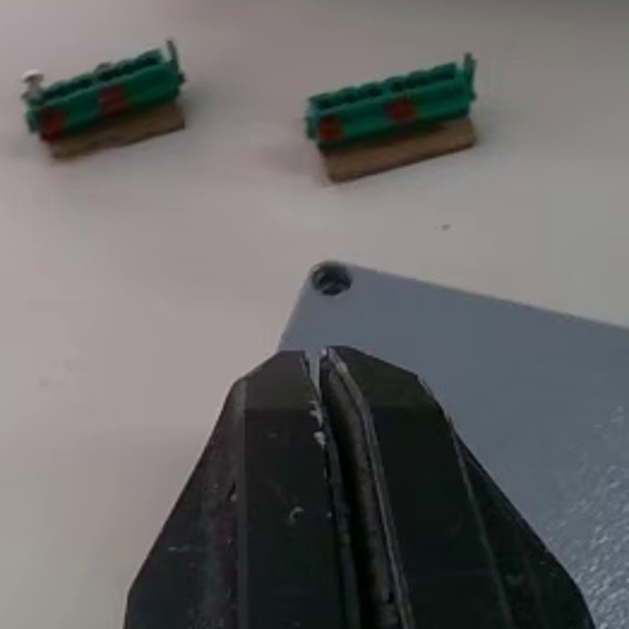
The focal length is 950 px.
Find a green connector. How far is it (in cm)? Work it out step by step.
Location: (433, 94)
Opposite edges: (305, 128), (472, 84)
Span in the image = √((472 − 305)² + (128 − 84)²) = 173 px
Physical span ≈ 4.7 cm
Depth = focal length × physical span / span in the image = 950 × 4.7 / 173 = 25.8 cm
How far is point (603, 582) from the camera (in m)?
0.14
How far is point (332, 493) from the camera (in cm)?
7.0
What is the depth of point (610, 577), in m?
0.14
